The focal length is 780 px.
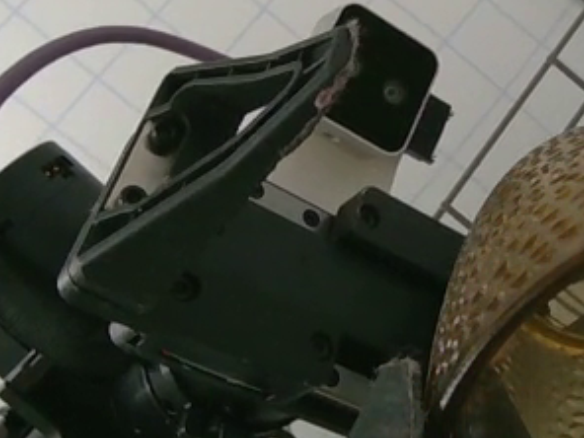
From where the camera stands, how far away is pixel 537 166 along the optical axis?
0.114m

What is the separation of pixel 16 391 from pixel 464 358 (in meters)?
0.247

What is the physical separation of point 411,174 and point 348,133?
559mm

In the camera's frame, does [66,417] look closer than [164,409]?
No

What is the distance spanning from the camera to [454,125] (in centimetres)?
79.7

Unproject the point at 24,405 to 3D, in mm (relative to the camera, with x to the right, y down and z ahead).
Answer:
(-91, 64, 298)

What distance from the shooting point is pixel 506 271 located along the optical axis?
0.087 m

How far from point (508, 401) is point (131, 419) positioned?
0.233 metres

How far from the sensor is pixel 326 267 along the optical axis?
0.751ft

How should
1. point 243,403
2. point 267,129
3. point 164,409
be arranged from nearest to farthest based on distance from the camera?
point 267,129 < point 243,403 < point 164,409

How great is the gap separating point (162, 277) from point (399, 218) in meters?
0.085

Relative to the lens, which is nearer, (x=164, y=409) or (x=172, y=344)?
(x=172, y=344)

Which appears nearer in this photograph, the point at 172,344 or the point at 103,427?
the point at 172,344

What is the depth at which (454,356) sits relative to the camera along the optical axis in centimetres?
8.6

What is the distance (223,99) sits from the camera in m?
0.199

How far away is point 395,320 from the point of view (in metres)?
0.235

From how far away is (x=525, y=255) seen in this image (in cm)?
8.6

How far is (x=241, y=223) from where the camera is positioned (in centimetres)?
21.8

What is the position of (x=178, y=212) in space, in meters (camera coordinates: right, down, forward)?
(-0.023, -0.002, 0.171)

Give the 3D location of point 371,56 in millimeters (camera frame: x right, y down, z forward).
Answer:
(27, -55, 256)

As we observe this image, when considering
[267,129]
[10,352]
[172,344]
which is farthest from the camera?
[10,352]

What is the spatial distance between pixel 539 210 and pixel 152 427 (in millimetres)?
222

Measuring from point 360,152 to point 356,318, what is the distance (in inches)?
2.36
